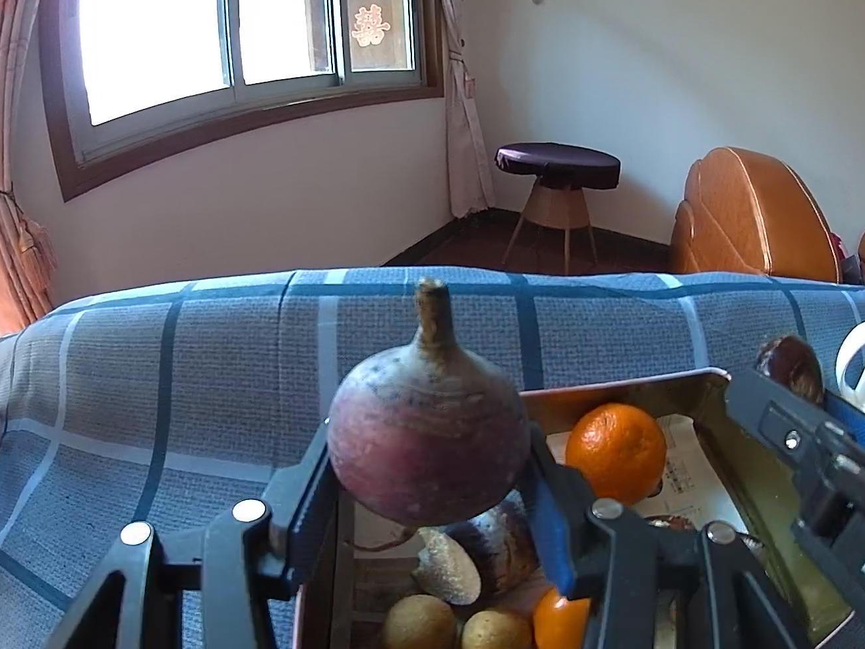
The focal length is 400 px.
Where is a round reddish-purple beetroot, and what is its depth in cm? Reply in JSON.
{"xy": [426, 439], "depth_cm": 8.3}
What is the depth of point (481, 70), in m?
2.009
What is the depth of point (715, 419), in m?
0.176
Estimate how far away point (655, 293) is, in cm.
21.6
